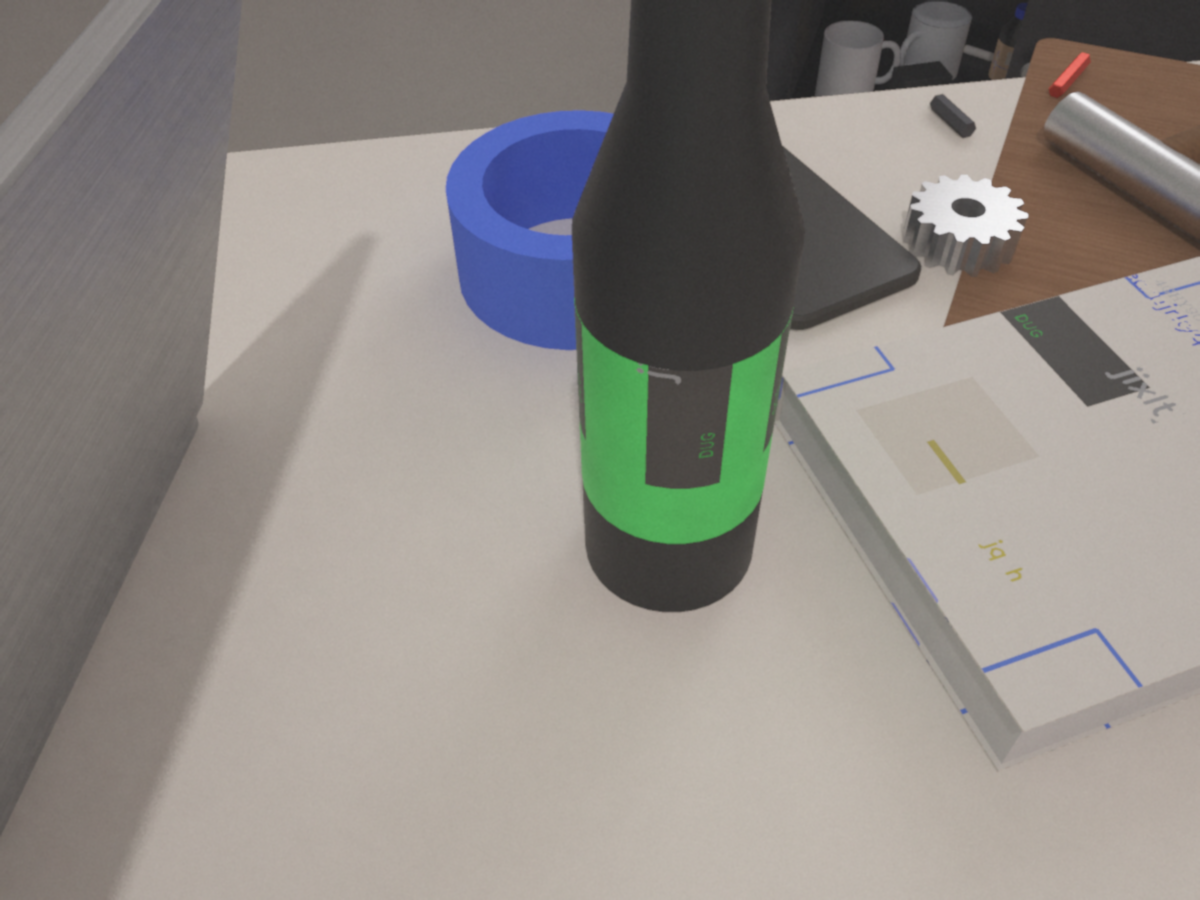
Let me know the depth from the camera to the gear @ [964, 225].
0.459 m
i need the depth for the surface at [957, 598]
0.323 m
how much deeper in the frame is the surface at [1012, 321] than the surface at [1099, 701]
0.106 m
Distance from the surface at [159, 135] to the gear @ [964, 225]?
0.340 m
